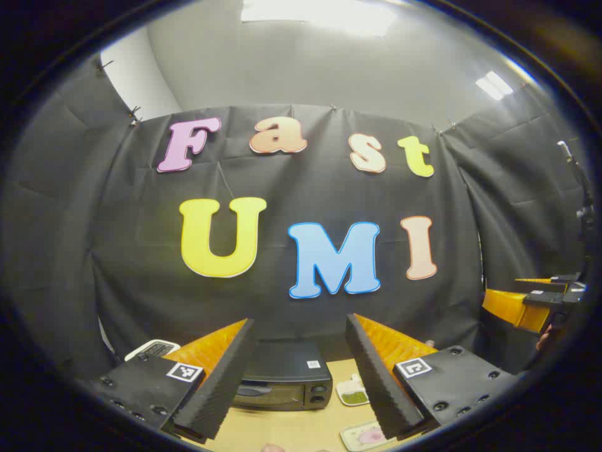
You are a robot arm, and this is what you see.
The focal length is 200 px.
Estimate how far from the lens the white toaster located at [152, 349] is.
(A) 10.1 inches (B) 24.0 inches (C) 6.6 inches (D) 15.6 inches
D

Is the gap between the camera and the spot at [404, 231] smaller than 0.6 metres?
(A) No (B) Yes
A

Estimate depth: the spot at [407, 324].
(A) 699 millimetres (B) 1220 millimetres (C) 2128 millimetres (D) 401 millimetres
A

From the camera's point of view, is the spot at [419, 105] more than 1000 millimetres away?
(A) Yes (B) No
A

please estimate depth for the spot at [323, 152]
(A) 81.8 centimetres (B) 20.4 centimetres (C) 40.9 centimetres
A

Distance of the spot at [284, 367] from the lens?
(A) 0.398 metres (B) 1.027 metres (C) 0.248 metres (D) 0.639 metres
A

